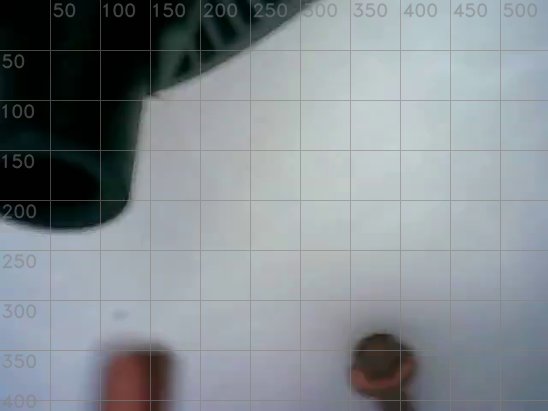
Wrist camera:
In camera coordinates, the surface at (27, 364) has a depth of 19.7cm.
